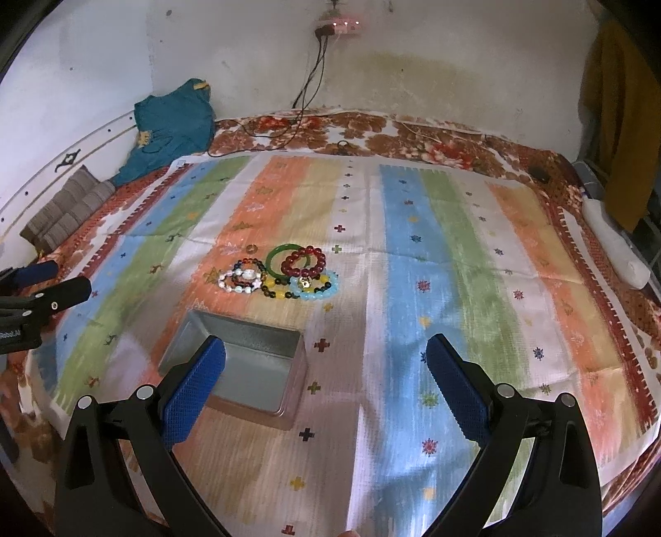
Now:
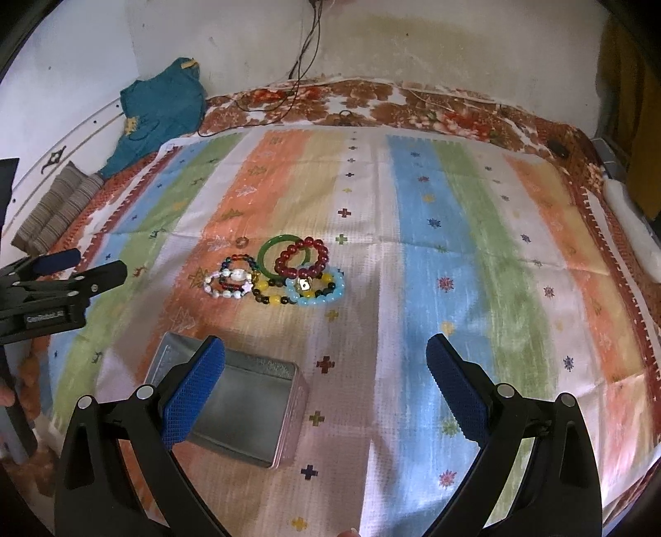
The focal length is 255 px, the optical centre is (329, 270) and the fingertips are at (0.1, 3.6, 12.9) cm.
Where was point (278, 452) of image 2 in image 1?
[279, 417]
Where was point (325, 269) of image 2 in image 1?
[323, 271]
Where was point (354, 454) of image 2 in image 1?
[346, 417]
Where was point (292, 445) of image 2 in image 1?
[292, 410]
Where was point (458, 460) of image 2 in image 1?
[438, 430]
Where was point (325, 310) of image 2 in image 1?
[323, 303]
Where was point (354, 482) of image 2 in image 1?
[346, 442]
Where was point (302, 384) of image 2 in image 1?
[302, 361]
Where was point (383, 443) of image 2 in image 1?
[371, 407]
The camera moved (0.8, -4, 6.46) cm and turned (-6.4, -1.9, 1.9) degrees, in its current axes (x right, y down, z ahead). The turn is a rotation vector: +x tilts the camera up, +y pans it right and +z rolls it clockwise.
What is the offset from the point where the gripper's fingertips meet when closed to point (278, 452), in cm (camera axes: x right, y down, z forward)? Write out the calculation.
Same point in image 1: (279, 417)
Lens distortion: too large to triangulate
Depth ≈ 14.8 cm
Right of the camera ≈ -3.8 cm
Down from the camera ≈ 13.3 cm
Offset = (right, down, depth) - fingertips = (-3.8, 13.3, 14.8) - (0.1, 3.6, 12.9) = (-3.9, 9.7, 1.9) cm
Between the fingers? no
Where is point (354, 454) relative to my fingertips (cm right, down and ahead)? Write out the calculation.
Same point in image 1: (346, 417)
Lens distortion: too large to triangulate
Depth ≈ 18.4 cm
Right of the camera ≈ 2.2 cm
Down from the camera ≈ 16.6 cm
Offset = (right, down, depth) - fingertips = (2.2, 16.6, 18.4) - (0.1, 3.6, 12.9) = (2.1, 13.0, 5.5) cm
Between the fingers? no
